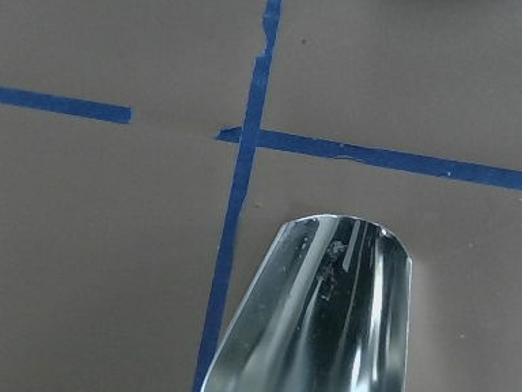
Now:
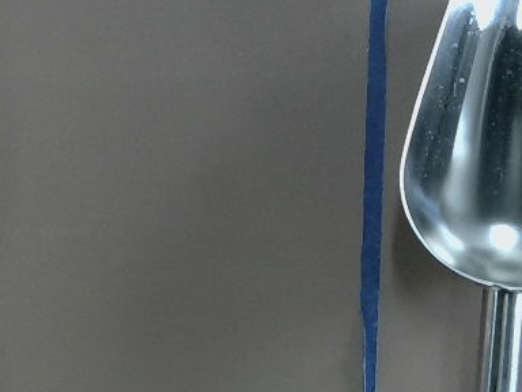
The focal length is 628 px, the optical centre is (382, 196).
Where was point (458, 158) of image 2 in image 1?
[267, 370]
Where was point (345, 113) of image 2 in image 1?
[190, 300]
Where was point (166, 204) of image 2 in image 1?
[25, 351]
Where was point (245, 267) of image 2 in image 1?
out of view
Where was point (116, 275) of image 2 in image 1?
out of view
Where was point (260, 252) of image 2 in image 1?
out of view
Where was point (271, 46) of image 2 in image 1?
[136, 228]
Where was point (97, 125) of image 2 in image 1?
out of view
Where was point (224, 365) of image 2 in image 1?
out of view
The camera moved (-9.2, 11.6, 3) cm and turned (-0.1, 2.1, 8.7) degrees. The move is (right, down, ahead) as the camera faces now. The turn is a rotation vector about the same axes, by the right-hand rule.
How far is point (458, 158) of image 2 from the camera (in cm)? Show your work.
In image 1: (267, 370)
Lens distortion: small
Corrected for the turn = (267, 370) rotated by (0.1, -2.1, -8.7) degrees = (271, 387)
Parallax in y = 387 − 158 = 229 px
Pixels from centre = 387 − 196 = 191 px
Depth = (focal length × move down − pixels from centre × move ahead) / parallax = (628 × 11.6 − 191 × 3) / 229 = (7284.8 − 573) / 229 = 6711.8 / 229 = 29.3 cm
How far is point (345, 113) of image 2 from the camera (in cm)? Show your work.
In image 1: (190, 300)
Lens distortion: small
Corrected for the turn = (190, 300) rotated by (0.1, -2.1, -8.7) degrees = (183, 330)
Parallax in y = 330 − 113 = 217 px
Pixels from centre = 330 − 196 = 134 px
Depth = (focal length × move down − pixels from centre × move ahead) / parallax = (628 × 11.6 − 134 × 3) / 217 = (7284.8 − 402) / 217 = 6882.8 / 217 = 31.7 cm
